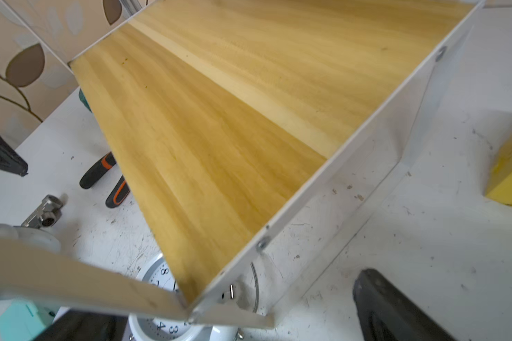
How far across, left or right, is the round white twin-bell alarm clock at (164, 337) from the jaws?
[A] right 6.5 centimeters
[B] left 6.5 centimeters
B
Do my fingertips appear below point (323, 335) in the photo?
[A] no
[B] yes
A
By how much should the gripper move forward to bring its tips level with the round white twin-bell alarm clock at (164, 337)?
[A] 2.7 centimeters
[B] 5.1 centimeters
B
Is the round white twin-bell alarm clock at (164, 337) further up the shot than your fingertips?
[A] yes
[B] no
B
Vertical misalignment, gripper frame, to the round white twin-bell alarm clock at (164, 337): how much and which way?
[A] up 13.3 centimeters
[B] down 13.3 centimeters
B
